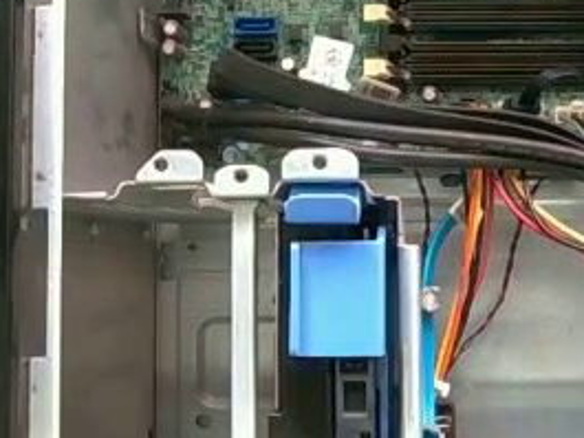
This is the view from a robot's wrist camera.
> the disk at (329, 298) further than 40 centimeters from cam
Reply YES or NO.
NO
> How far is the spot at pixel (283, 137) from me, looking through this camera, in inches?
about 10.8 inches
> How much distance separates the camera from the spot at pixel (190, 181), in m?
about 0.202 meters
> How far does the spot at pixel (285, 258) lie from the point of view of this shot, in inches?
about 8.0 inches
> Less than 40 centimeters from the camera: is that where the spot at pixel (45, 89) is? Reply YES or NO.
YES
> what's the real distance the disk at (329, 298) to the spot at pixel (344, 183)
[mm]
about 26 millimeters
